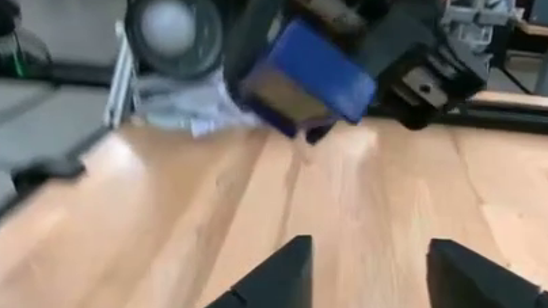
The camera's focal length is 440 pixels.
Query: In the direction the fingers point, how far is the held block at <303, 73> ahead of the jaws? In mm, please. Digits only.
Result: 45
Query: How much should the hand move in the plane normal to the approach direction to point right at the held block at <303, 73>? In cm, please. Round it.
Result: left 2, up 4
